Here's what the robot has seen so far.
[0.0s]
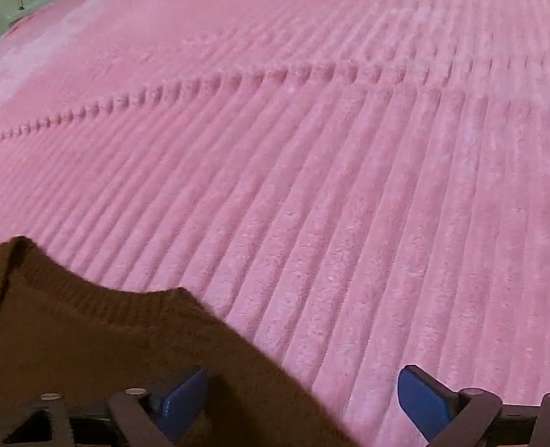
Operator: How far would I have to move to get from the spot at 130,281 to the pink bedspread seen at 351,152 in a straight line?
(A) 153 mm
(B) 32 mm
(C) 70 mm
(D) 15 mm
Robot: A
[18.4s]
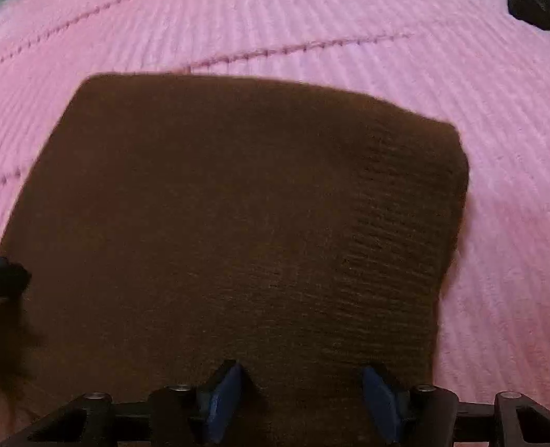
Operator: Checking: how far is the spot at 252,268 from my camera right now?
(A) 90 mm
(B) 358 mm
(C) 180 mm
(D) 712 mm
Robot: C
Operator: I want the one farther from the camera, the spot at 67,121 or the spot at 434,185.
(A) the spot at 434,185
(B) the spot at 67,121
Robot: B
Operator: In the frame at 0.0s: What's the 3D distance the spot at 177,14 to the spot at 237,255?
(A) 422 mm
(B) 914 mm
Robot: A
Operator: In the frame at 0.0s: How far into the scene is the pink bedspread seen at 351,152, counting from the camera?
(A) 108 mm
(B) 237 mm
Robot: B
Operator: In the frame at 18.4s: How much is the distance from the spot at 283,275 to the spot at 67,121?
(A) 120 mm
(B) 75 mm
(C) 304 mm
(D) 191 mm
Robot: D
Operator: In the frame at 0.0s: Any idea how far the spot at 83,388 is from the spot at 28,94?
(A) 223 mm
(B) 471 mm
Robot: B
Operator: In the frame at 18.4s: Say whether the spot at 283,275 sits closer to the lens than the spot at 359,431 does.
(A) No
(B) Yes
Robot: A
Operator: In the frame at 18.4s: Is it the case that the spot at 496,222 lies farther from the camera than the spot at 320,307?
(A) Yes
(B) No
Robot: A
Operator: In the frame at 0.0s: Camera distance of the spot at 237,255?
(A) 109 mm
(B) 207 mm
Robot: B
